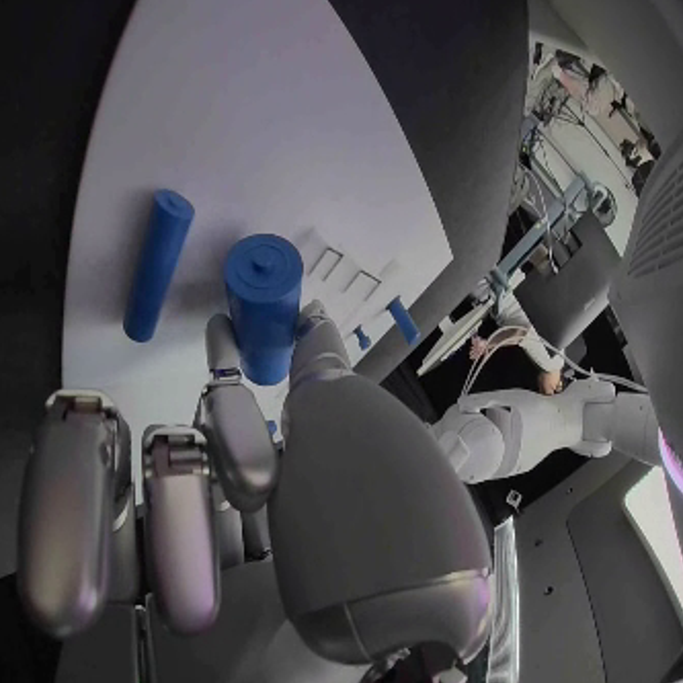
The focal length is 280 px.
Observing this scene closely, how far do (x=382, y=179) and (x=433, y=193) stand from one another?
0.078 metres

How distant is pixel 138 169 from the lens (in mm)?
65

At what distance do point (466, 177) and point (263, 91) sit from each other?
215mm

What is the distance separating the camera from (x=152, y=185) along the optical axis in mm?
72

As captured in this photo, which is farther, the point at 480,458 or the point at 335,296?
the point at 480,458

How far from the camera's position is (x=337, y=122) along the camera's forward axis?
0.359ft

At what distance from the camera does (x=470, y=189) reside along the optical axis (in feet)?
0.844

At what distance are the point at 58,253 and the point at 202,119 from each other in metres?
0.061

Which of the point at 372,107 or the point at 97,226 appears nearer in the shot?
the point at 97,226

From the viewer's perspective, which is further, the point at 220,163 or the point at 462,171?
the point at 462,171

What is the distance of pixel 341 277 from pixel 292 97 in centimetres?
9.5

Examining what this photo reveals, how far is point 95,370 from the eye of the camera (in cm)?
9.5

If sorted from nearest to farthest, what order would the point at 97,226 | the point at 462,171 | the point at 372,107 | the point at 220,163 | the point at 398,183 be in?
1. the point at 97,226
2. the point at 220,163
3. the point at 372,107
4. the point at 398,183
5. the point at 462,171

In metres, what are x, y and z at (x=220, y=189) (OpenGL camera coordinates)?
(-0.043, 0.048, -0.093)

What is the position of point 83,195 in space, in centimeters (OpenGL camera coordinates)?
(-7.3, 3.9, -5.5)

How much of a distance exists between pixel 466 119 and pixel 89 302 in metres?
0.239

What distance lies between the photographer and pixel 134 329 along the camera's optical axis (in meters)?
0.086

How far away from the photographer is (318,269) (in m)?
0.156

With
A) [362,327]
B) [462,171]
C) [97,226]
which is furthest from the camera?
[362,327]

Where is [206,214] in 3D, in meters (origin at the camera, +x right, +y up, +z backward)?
(-0.050, 0.042, -0.096)

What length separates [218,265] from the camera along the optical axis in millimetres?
118

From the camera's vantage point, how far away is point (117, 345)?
9.9cm

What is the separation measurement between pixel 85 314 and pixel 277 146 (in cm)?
9.3
